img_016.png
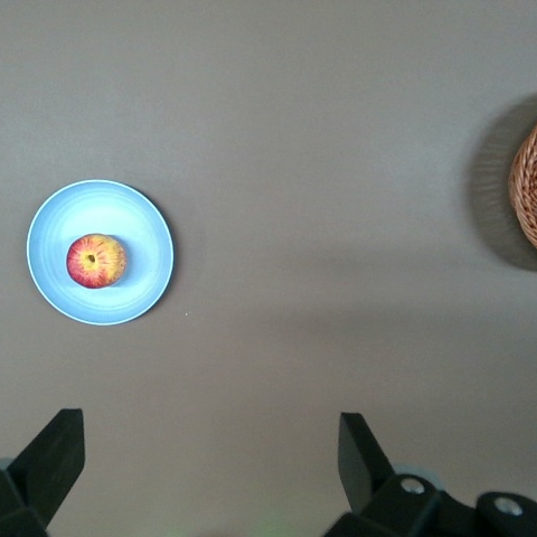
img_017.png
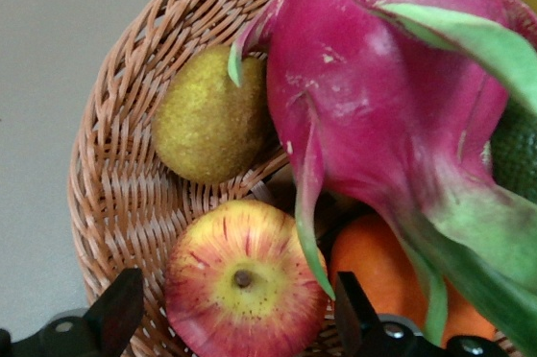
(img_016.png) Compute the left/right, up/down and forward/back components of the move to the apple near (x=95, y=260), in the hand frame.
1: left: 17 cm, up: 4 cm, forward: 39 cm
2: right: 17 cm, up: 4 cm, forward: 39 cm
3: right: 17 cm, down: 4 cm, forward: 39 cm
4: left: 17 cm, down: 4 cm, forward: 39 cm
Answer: 1
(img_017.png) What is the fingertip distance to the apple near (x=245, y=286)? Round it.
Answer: 2 cm
